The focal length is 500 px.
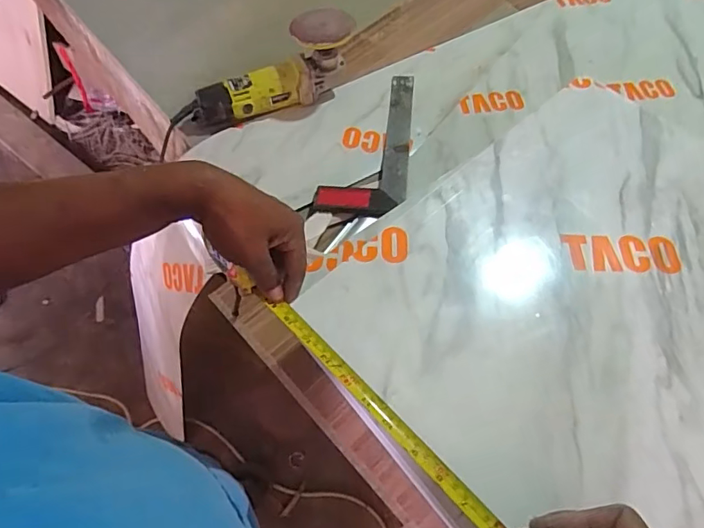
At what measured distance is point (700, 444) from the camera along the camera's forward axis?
0.41 metres

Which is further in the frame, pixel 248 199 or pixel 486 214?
pixel 486 214

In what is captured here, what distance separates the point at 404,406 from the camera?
0.41 meters

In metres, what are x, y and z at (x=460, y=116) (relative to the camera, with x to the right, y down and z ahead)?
(0.177, -0.242, 0.819)

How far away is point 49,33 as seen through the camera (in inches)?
71.41

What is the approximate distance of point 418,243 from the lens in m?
0.50

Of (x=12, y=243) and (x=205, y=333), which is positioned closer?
(x=12, y=243)

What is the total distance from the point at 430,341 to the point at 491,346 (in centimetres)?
5.4

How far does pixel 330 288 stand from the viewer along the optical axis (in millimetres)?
470

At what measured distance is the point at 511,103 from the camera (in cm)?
84.4

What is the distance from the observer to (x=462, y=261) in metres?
0.50

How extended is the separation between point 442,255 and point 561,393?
0.16 metres

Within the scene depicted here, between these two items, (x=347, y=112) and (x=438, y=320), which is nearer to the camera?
(x=438, y=320)

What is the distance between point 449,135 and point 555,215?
1.045ft

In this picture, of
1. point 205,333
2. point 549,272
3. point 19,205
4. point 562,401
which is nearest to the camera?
point 19,205

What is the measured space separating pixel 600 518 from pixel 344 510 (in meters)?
1.05

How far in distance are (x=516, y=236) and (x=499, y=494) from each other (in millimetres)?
250

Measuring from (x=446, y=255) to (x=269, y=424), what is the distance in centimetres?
101.9

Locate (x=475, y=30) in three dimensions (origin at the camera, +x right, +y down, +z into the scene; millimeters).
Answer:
(236, -448, 956)

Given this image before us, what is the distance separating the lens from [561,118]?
59.8cm

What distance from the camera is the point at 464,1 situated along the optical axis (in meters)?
1.00

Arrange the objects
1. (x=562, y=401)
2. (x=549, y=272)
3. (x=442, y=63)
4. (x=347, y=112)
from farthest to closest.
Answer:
(x=442, y=63)
(x=347, y=112)
(x=549, y=272)
(x=562, y=401)

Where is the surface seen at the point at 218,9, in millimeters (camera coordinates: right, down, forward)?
(-264, -505, 982)
